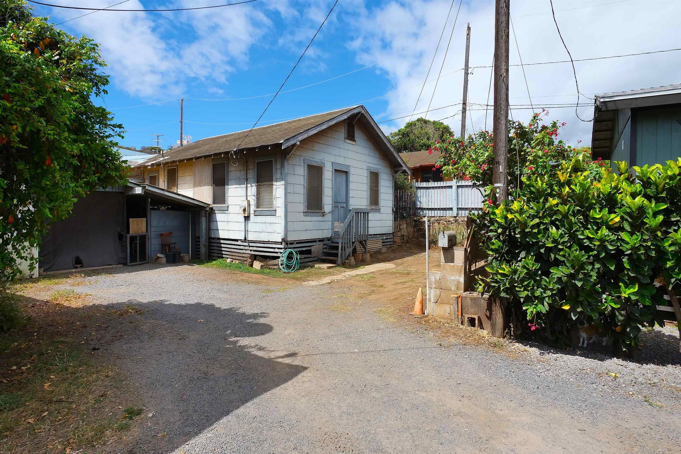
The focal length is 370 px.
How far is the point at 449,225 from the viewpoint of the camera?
1680cm

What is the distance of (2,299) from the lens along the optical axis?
5641mm

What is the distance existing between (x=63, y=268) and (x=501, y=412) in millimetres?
12216

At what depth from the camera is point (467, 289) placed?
5.95 meters

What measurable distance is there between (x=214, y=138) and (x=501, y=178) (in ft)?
51.0

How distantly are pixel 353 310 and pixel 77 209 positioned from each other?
372 inches

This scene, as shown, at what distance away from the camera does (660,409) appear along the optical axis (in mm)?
3465

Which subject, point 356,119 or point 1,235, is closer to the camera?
point 1,235

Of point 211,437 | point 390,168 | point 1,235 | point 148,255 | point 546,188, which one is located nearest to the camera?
point 211,437

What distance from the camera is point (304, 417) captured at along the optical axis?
3322 millimetres

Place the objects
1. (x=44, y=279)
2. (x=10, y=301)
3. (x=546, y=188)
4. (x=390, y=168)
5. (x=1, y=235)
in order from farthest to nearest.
1. (x=390, y=168)
2. (x=44, y=279)
3. (x=10, y=301)
4. (x=546, y=188)
5. (x=1, y=235)

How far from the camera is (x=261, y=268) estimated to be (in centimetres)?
1202

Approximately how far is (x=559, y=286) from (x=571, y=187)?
52.5 inches

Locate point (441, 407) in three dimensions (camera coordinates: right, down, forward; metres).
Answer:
(0.95, 1.70, 3.51)

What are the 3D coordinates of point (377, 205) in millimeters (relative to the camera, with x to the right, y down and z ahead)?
(1606, -916, 16125)

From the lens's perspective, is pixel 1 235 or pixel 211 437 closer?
pixel 211 437

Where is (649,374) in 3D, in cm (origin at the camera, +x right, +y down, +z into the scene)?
(346, 165, 418)

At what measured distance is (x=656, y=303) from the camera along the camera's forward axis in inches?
170

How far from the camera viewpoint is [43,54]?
16.7 ft

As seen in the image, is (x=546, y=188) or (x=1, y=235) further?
(x=546, y=188)

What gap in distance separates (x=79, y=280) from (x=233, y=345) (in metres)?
6.86

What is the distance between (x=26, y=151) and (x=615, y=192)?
6.61 metres

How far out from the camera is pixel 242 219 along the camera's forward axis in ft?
42.2
